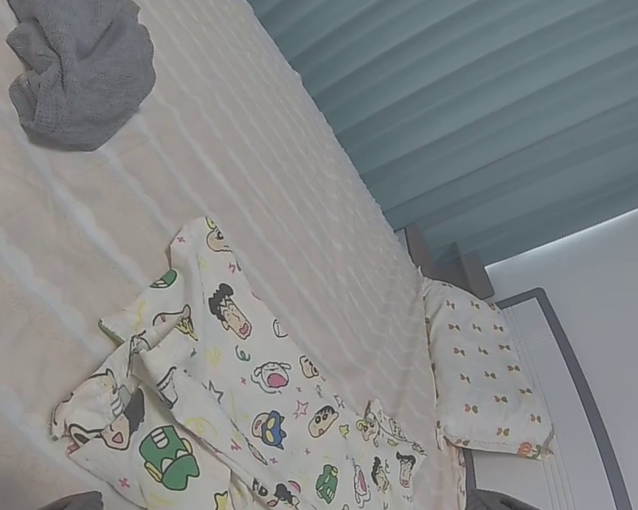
Query: What's the camera depth reading for the point at (80,253)?
Result: 0.266 metres
Query: Compared to the point at (559,280), how much farther from the lens is the point at (476,267)?
Result: 0.251 metres
Query: Let me check the distance from the point at (559,280) to the point at (54,393).
Result: 1.810 metres
Query: Taking the point at (231,145) as the closer one, how much farther is the point at (350,117)?
Result: 0.958 metres
Query: Say whether the point at (359,246) is located less than 0.5 metres from the camera that shot this.
Result: nope
Query: Camera distance of the point at (54,393)?
Result: 0.199 metres
